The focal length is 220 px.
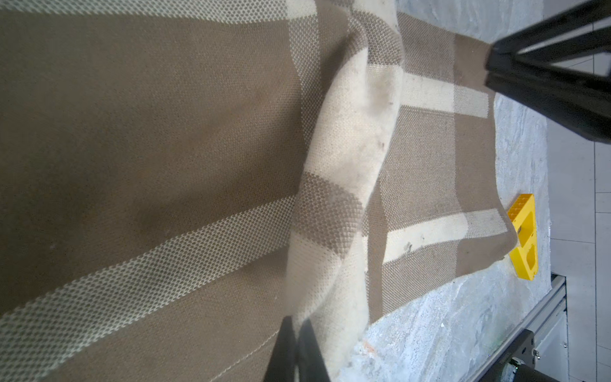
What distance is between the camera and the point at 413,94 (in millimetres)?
225

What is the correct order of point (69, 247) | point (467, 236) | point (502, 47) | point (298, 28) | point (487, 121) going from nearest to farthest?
point (69, 247)
point (298, 28)
point (502, 47)
point (467, 236)
point (487, 121)

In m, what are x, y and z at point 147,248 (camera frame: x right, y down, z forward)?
(-0.087, 0.030, 0.115)

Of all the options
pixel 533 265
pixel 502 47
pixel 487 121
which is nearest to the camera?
pixel 502 47

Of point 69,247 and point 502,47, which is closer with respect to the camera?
point 69,247

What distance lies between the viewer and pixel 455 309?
28.6 cm

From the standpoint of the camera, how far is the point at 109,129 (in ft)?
0.330

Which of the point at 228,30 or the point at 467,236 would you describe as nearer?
the point at 228,30

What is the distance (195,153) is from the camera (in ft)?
0.393

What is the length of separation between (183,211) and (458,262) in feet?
1.037

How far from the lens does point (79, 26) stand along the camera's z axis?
0.095 metres

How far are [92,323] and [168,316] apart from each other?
3.3 centimetres

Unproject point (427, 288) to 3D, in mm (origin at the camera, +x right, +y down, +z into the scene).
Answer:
(140, 106, 249)

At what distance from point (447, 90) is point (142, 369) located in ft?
1.157

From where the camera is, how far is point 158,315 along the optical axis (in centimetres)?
11.7

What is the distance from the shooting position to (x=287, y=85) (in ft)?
0.451

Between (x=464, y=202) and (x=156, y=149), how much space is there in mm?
324

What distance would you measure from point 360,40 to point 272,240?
0.448ft

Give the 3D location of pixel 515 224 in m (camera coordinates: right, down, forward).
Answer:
(0.326, 0.050, 0.343)

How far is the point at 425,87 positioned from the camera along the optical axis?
23.5 cm

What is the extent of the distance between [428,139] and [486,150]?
13.9 cm

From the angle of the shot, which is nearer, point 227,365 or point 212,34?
point 212,34

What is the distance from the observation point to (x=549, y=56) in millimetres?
148
